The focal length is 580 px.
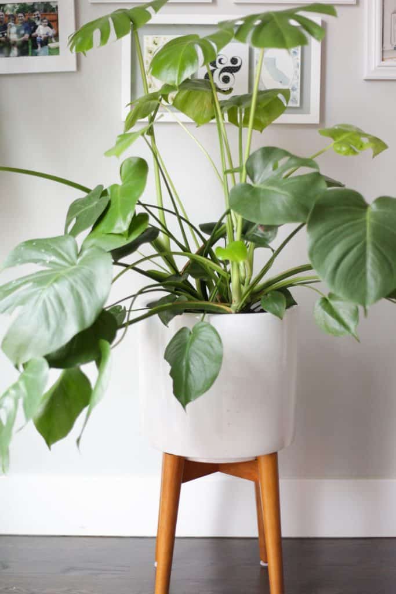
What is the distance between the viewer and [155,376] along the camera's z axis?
1065 mm

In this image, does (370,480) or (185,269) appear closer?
(185,269)

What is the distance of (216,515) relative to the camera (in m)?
1.47

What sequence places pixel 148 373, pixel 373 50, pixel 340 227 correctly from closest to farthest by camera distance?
1. pixel 340 227
2. pixel 148 373
3. pixel 373 50

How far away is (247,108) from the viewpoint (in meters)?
1.19

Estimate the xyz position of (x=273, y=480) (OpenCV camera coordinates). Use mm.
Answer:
(145, 352, 1109)

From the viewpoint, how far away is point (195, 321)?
3.37 ft

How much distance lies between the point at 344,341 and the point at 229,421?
56 centimetres

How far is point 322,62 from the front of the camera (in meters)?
1.42

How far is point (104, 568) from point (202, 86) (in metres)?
1.07

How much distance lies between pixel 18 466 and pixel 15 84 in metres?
0.98

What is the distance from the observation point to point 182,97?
46.4 inches

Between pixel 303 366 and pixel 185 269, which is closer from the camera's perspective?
pixel 185 269

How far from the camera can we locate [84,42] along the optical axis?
1.10m

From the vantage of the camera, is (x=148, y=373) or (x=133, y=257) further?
(x=133, y=257)

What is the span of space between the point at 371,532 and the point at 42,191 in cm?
121

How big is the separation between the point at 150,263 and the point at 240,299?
1.52ft

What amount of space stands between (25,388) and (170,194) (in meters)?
0.52

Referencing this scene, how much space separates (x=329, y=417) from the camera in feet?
4.87

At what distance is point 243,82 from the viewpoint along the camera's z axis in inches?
55.5

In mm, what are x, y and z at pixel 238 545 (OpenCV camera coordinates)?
(101, 617, 1431)

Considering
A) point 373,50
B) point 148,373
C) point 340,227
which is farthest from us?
point 373,50

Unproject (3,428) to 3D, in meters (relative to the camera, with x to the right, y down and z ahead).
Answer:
(-0.26, 0.18, 0.79)
